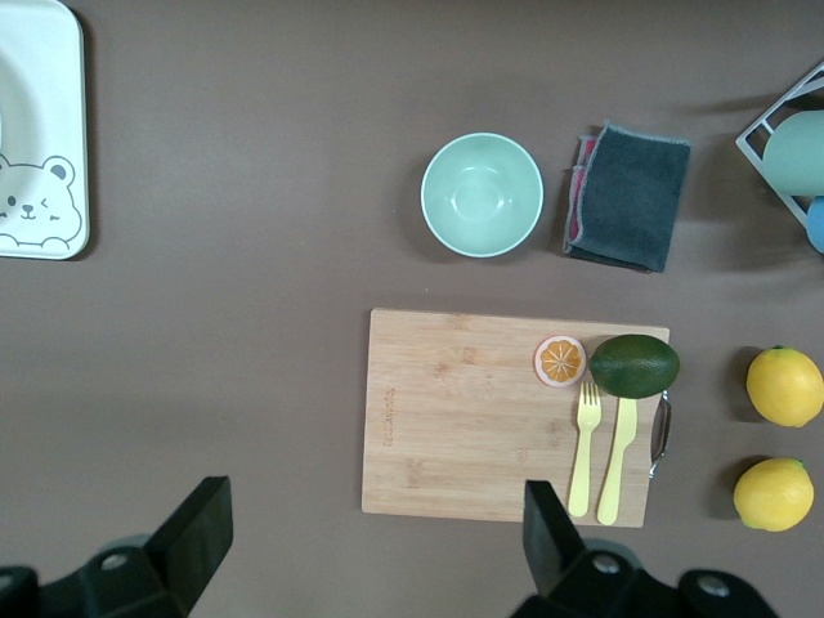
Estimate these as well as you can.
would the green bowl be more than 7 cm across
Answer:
yes
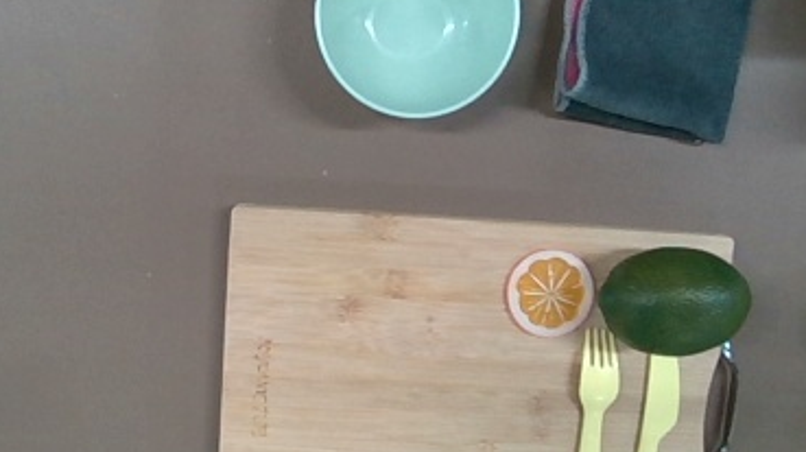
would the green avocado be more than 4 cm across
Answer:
yes
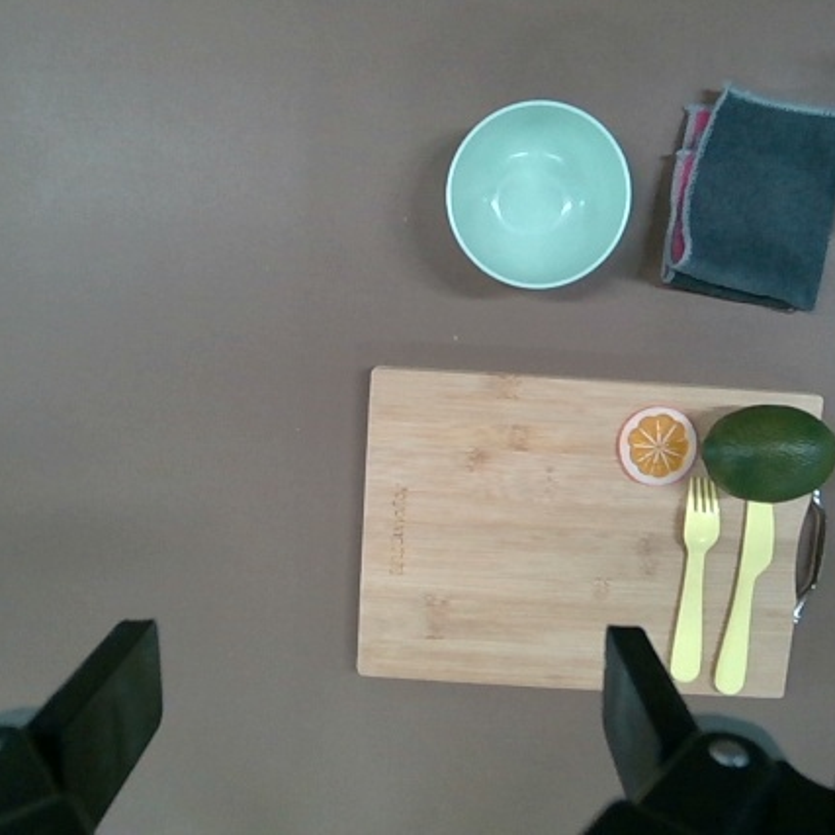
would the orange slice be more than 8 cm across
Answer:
no
